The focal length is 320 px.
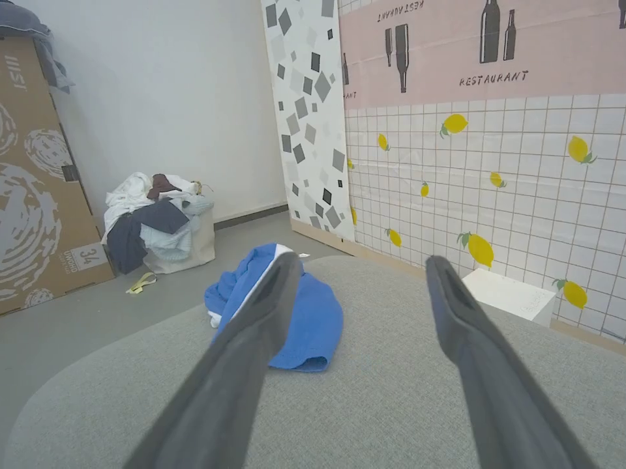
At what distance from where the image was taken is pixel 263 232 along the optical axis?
1.939m

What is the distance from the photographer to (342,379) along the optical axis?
319mm

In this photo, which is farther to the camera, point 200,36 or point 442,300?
point 200,36

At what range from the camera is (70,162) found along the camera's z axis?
4.686 ft

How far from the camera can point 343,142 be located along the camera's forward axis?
1.270m

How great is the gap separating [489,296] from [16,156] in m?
1.752

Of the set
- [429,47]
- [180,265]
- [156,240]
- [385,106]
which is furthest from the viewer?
[180,265]

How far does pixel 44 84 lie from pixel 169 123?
0.526 meters

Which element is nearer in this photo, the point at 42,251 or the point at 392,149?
the point at 392,149

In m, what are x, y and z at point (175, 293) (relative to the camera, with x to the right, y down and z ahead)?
(-0.561, 0.244, 1.403)

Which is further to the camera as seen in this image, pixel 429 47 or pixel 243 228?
pixel 243 228

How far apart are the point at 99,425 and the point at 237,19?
79.88 inches

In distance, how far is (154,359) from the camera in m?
0.411

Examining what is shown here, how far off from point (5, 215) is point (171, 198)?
2.025 feet

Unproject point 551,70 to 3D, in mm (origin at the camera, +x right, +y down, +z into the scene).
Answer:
(519, -359, 635)

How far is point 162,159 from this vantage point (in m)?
1.796

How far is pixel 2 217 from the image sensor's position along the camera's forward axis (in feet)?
4.448

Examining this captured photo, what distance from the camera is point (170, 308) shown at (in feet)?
4.242

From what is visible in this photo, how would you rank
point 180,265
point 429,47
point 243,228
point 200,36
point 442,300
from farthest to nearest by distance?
point 243,228, point 200,36, point 180,265, point 429,47, point 442,300

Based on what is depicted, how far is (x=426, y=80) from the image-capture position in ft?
2.937

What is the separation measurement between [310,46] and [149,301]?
1.203 m

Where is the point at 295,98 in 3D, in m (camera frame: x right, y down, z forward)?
(-0.073, -0.607, 1.451)

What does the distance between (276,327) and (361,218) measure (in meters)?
1.255
